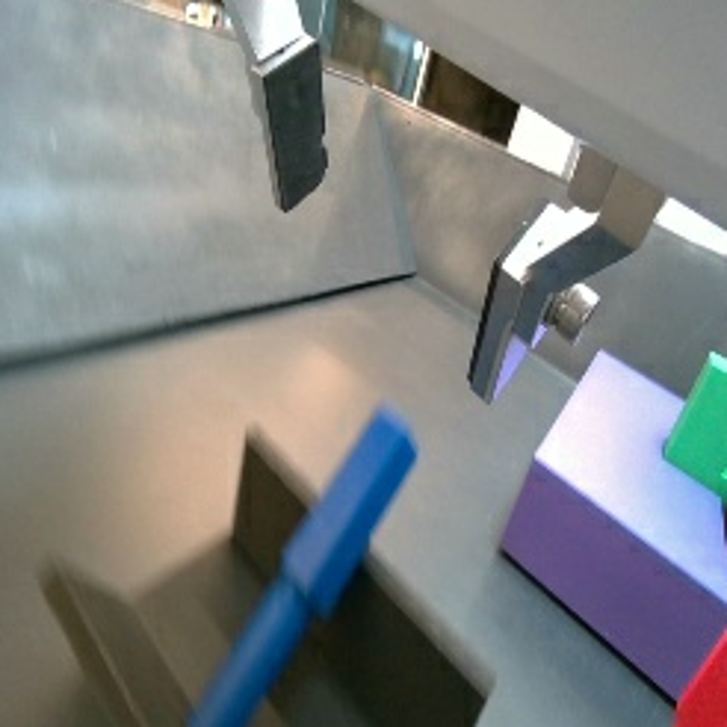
- Measure the surface at (489, 264) to the surface at (471, 267), straight line. (in meters) Just the number.
= 0.022
- Checking: how far is the surface at (489, 264) from my camera right now? (in meters) Just the number.
= 0.560
- How far apart are the surface at (524, 710) and the surface at (681, 406) in real space, point to point? (in meters) Just the number.
= 0.285
- Tell me the distance from the viewpoint to the surface at (548, 486). (in meters) Just the number.
= 0.250
- Give me the range from the camera to the surface at (42, 78). (in meters) Just the number.
= 0.299
- Please give distance of the surface at (548, 486) from the surface at (42, 78). (in meters) Just the number.
= 0.368
